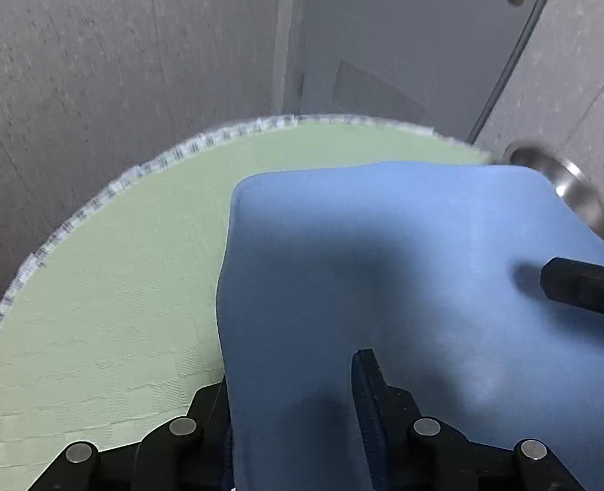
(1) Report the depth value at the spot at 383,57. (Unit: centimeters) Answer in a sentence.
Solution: From where the picture was taken, the spot at 383,57 is about 125 cm away.
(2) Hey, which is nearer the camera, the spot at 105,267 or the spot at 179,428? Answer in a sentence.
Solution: Of the spot at 105,267 and the spot at 179,428, nearest the camera position is the spot at 179,428.
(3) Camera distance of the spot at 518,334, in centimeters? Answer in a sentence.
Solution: The z-distance from the camera to the spot at 518,334 is 19 cm.
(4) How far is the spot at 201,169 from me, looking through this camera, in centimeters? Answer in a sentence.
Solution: In this image, the depth of the spot at 201,169 is roughly 29 cm.
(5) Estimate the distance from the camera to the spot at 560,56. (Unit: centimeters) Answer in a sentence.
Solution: In camera coordinates, the spot at 560,56 has a depth of 74 cm.
